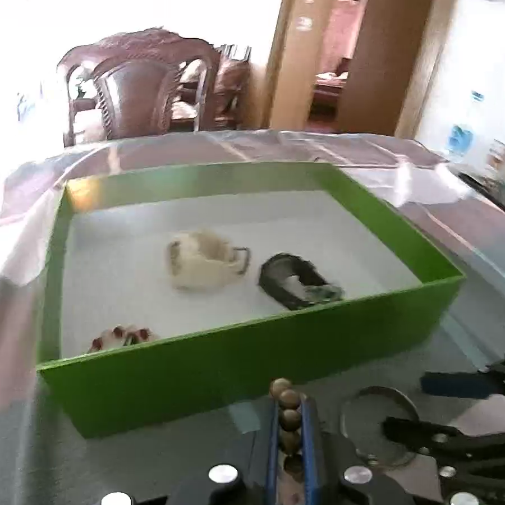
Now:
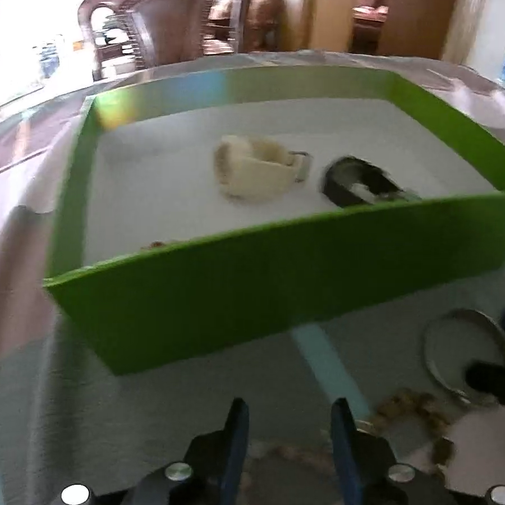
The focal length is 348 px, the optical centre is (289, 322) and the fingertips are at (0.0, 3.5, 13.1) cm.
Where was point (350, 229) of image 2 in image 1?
[279, 328]
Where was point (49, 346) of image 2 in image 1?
[29, 409]
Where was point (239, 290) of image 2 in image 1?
[183, 377]
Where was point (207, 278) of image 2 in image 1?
[158, 367]
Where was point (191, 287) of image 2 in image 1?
[146, 374]
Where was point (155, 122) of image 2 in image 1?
[119, 209]
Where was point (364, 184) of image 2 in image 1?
[296, 275]
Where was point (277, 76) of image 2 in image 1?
[228, 172]
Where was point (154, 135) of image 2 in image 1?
[117, 220]
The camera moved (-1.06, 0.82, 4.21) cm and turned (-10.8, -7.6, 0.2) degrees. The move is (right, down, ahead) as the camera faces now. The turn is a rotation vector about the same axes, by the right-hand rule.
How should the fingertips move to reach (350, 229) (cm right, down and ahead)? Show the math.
Same point in image 1: (279, 328)
Lens distortion: too large to triangulate
Depth by eye ≈ 12.8 cm
Right of the camera ≈ 2.4 cm
Down from the camera ≈ -3.5 cm
From the fingertips = (right, down, depth) − fingertips = (2.4, -3.5, 12.8) − (0.0, 3.5, 13.1) = (2.4, -7.0, -0.3) cm
Between the fingers? no
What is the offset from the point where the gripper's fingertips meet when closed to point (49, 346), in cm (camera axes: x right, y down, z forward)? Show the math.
Same point in image 1: (29, 409)
Lens distortion: too large to triangulate
Depth by eye ≈ 14.5 cm
Right of the camera ≈ -12.1 cm
Down from the camera ≈ 1.2 cm
From the fingertips = (right, down, depth) − fingertips = (-12.1, 1.2, 14.5) − (0.0, 3.5, 13.1) = (-12.1, -2.3, 1.4) cm
Between the fingers? no
